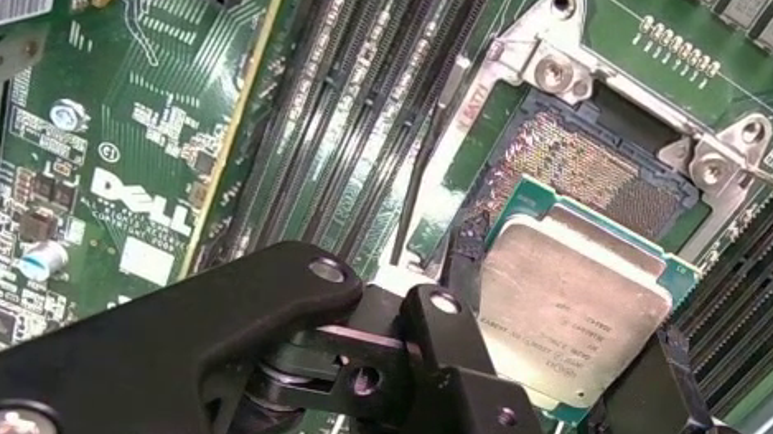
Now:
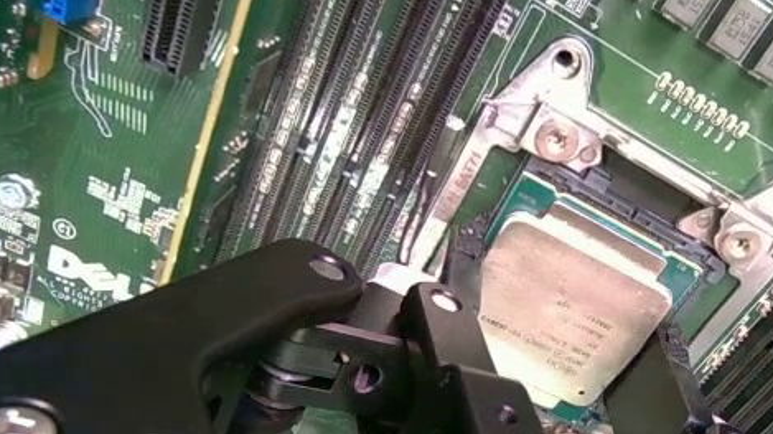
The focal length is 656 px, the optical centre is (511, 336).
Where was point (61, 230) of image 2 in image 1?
[106, 153]
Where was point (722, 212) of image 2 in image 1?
[696, 141]
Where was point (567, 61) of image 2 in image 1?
[564, 5]
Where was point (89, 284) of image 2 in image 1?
[128, 206]
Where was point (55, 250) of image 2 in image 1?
[99, 172]
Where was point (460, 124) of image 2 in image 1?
[468, 63]
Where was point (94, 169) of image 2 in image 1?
[140, 95]
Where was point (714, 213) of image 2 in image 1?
[689, 143]
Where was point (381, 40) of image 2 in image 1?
out of view
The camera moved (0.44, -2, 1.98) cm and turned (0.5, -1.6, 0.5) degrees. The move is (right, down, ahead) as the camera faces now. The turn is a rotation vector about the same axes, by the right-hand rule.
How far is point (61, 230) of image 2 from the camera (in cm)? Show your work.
In image 1: (106, 153)
Lens distortion: small
Corrected for the turn = (106, 153) rotated by (-0.5, 1.6, -0.5) degrees = (130, 166)
Disparity in x = 130 - 61 = 69 px
Pixels from centre = 130 - 511 = -381 px
Depth = (focal length * move right - pixels from centre * move ahead) / disparity = (656 * 0.44 - (-381) * 1.98) / 69 = (288.64 - (-754.38)) / 69 = 1043.02 / 69 = 15.1 cm
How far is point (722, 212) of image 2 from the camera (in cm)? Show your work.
In image 1: (696, 141)
Lens distortion: small
Corrected for the turn = (696, 141) rotated by (-0.5, 1.6, -0.5) degrees = (714, 144)
Disparity in y = 144 - 212 = -68 px
Pixels from centre = 144 - 336 = -192 px
Depth = (focal length * move down - pixels from centre * move ahead) / disparity = (656 * (-2) - (-192) * 1.98) / (-68) = (-1312 - (-380.16)) / (-68) = -931.84 / (-68) = 13.7 cm
